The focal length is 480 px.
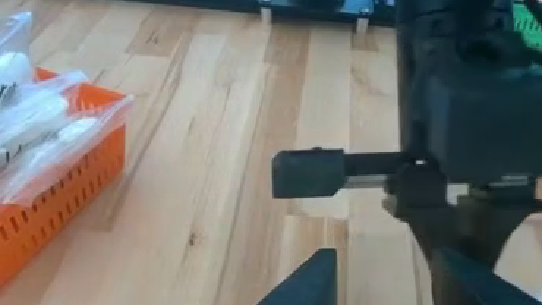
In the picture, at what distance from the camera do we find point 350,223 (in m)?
0.331

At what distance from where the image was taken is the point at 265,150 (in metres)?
0.391

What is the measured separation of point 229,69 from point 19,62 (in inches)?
7.62

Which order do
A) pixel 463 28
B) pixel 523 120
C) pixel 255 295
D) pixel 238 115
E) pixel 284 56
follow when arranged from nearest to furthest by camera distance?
pixel 523 120 < pixel 463 28 < pixel 255 295 < pixel 238 115 < pixel 284 56

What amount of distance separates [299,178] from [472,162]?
8.2 cm

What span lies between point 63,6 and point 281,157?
1.476 ft

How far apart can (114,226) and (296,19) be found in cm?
33.3

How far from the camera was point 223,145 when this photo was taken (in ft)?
1.295

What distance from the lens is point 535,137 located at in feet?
0.507

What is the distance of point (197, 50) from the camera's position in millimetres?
506

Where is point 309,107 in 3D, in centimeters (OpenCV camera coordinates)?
(3.6, -4.0, 43.5)

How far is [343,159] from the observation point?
0.217m

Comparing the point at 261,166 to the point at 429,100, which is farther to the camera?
the point at 261,166

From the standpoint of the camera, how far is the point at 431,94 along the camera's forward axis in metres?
0.173

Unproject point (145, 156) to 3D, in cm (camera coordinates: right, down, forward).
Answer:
(-9.4, 0.4, 38.6)

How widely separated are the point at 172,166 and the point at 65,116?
8.1cm

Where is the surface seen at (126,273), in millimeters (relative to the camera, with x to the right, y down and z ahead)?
(-88, 75, 305)

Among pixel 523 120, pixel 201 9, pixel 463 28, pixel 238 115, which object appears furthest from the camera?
pixel 201 9

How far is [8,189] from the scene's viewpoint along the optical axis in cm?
28.7

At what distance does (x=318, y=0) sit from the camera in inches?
21.28

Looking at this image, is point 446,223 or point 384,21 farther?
point 384,21

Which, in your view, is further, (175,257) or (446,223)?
(175,257)

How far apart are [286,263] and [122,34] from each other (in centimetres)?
33.4
